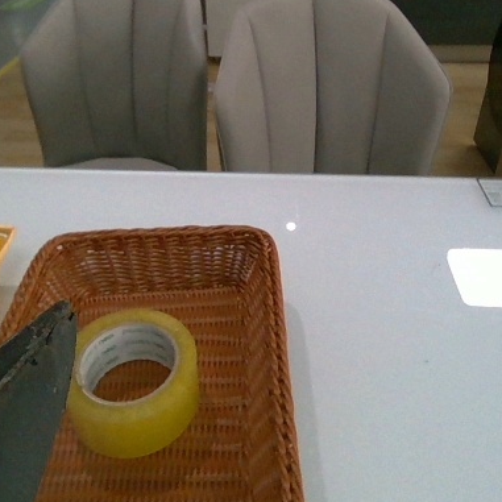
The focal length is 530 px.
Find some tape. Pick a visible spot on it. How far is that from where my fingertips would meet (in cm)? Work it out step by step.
Where the fingertips would meet: pixel (290, 316), depth ≈ 10.0 cm
Tape: pixel (136, 428), depth ≈ 38.0 cm
Ahead = object depth - fingertip depth = 38.0 - 10.0 = 28.0 cm
Right of the fingertips ≈ -9.0 cm
Down from the fingertips ≈ 14.5 cm
Total distance = sqrt(ahead^2 + right^2 + down^2) = sqrt(28.0^2 + (-9.0)^2 + 14.5^2) = 32.8 cm
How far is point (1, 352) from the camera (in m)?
0.08
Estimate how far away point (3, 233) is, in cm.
58.7
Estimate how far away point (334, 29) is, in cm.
102.8
